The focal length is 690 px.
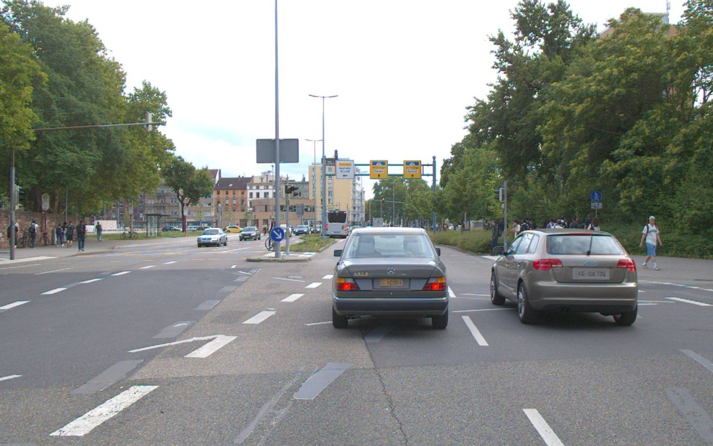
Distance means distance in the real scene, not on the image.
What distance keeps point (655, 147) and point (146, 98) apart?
42112mm

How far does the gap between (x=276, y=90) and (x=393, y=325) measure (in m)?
19.5

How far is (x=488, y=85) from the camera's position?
61.4m

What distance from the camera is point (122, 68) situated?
57759mm

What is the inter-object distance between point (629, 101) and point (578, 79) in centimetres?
459

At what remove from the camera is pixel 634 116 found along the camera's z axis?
40.0 metres

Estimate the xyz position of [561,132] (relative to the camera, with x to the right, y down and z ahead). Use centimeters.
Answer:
(1174, -492, 3932)

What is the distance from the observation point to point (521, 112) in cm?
5425

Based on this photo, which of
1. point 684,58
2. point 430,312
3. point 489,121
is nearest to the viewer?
point 430,312

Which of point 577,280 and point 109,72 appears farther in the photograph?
point 109,72

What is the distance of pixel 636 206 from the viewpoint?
35.9 metres

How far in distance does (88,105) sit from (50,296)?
3701cm

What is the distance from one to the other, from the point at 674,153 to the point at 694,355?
26.8 meters

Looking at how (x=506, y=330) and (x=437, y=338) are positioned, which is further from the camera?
(x=506, y=330)

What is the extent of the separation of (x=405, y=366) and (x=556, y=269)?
3.45m

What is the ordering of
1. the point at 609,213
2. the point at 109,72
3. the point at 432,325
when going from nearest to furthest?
the point at 432,325
the point at 609,213
the point at 109,72

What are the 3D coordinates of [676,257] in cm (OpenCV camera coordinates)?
(1319, 135, 2833)

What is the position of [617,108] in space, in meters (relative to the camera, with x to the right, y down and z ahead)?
(13.80, -5.78, 36.39)

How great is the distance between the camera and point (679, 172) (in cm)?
3116

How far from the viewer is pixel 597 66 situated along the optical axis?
3654 cm

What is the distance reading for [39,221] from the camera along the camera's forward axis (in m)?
49.3

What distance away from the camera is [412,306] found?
29.1 feet

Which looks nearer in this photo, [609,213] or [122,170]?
[609,213]
